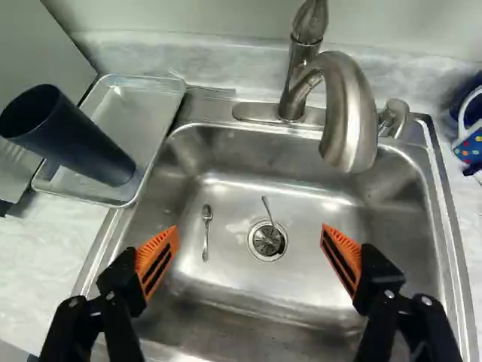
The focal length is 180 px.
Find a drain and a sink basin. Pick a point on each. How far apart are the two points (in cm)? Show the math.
Drain: pixel (266, 244), depth ≈ 51.7 cm
Sink basin: pixel (243, 305), depth ≈ 45.4 cm
Offset in the image plane ≈ 15.0 cm
Depth offset = 51.7 − 45.4 = 6.3 cm
Total distance = √(offset in the image plane² + depth offset²) = √(15.0² + 6.3²) = 16.3 cm
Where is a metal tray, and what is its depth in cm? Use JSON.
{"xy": [134, 108], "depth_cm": 44.2}
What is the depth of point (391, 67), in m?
0.348
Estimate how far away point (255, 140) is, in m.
0.426
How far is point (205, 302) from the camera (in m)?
0.441
